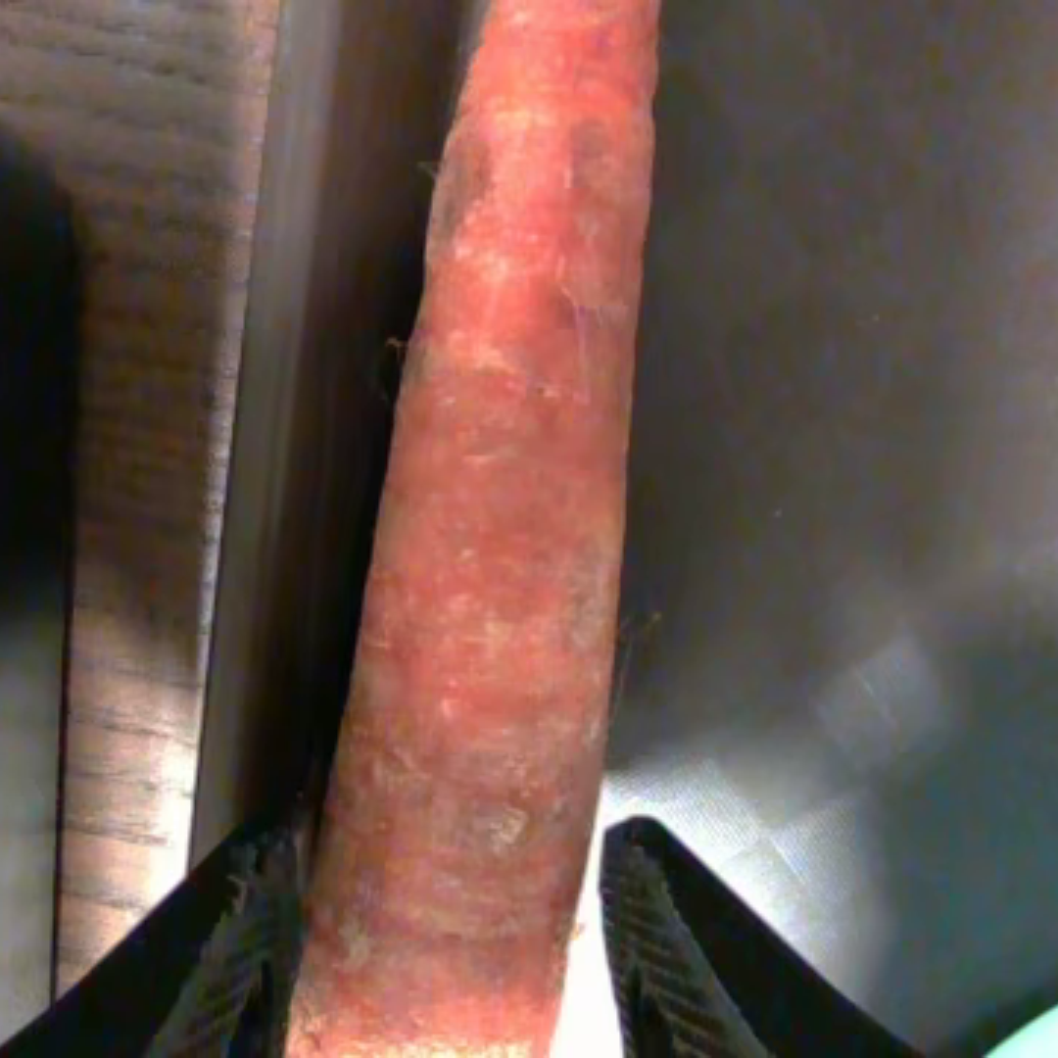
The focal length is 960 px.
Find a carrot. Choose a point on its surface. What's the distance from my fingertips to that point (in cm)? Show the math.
Where the fingertips would meet: at (429, 868), depth ≈ 9.5 cm
Carrot: at (468, 759), depth ≈ 8.2 cm
Forward = object depth - fingertip depth = 8.2 - 9.5 = -1.3 cm
Right of the fingertips ≈ 0.3 cm
Down from the fingertips ≈ -1.4 cm
Distance = √(forward² + right² + down²) = √((-1.3)² + 0.3² + (-1.4)²) = 1.9 cm
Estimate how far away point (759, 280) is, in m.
0.095
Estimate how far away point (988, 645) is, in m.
0.102
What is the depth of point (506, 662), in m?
0.082
